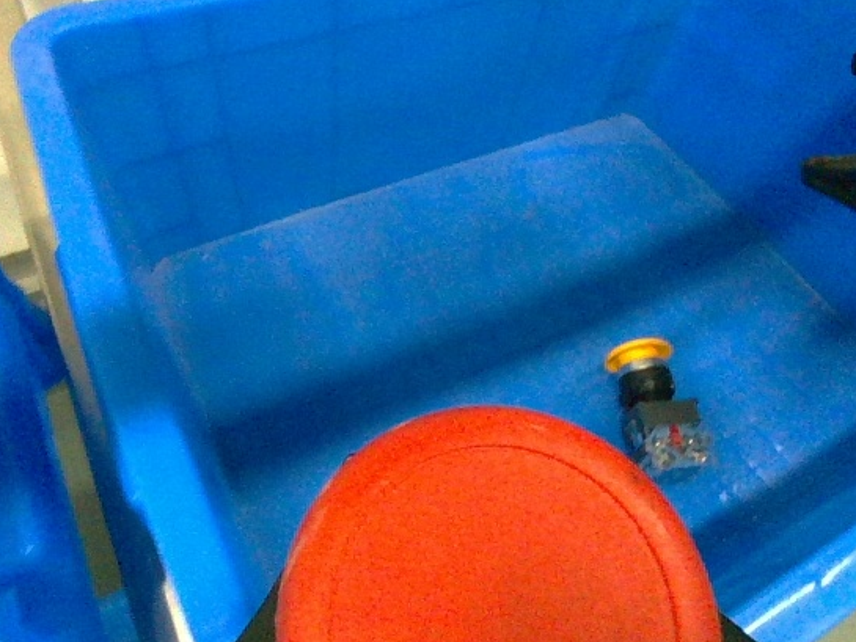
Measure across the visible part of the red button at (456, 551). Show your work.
True size ~ 4.3 cm
Edge pixels: (291, 551), (698, 551)
Apparent size = 698 - 291 = 407 px
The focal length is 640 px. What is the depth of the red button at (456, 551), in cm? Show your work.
Distance = focal length * true size / apparent size = 640 * 4.3 / 407 = 6.8 cm
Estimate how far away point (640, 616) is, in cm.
6.3
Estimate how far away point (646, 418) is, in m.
0.344
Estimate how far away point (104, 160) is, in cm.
30.9
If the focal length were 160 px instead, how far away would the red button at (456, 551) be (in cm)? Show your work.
Distance = focal length * true size / apparent size = 160 * 4.3 / 407 = 1.7 cm
